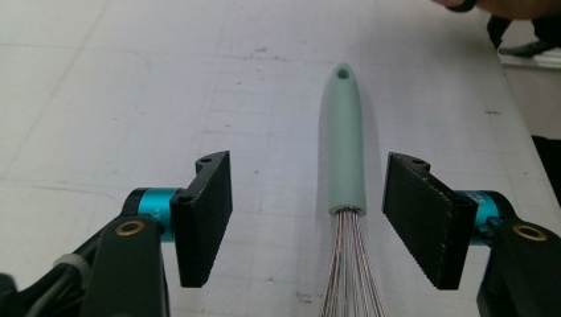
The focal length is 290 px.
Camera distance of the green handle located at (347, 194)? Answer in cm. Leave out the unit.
16.6
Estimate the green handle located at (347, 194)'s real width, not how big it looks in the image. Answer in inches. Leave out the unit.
0.8
